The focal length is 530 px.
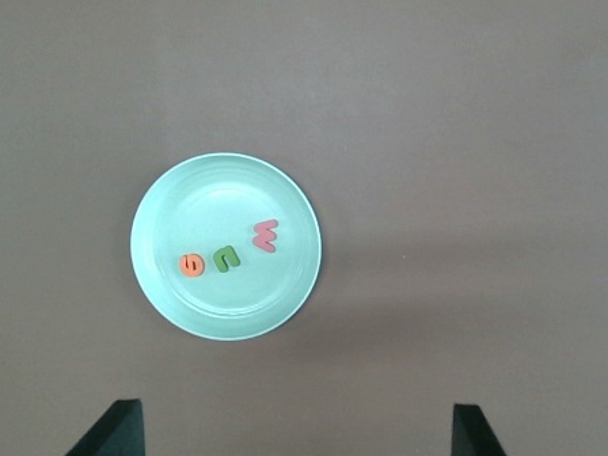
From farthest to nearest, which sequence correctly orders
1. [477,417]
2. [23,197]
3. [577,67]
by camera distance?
[23,197], [577,67], [477,417]

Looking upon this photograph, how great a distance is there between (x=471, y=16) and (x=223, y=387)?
1.587 feet

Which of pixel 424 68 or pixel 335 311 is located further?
pixel 335 311

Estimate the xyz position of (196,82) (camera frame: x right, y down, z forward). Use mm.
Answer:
(-113, -154, 559)

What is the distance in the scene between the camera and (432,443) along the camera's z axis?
591 mm

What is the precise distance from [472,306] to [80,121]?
46.8 centimetres

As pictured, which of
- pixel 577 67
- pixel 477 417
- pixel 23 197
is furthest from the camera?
pixel 23 197

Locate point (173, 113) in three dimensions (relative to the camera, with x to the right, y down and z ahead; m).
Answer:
(-0.138, -0.122, 0.564)

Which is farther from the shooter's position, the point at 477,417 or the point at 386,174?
the point at 386,174

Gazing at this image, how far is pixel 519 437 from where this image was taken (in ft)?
1.915

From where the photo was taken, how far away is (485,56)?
538mm

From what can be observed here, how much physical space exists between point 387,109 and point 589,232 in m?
0.259

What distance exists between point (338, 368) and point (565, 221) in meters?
0.297

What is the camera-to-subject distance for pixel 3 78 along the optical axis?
56.9cm

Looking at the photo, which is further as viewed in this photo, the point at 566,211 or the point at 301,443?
the point at 301,443

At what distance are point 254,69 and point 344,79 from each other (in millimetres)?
95

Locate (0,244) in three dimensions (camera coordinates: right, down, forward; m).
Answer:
(-0.331, 0.018, 0.592)

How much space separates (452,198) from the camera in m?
0.558

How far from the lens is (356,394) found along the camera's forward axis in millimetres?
590

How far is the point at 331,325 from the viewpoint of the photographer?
582 mm

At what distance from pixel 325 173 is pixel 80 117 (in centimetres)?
26.6

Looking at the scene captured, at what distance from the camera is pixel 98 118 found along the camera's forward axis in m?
0.569

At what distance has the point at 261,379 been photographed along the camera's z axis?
59.4 cm
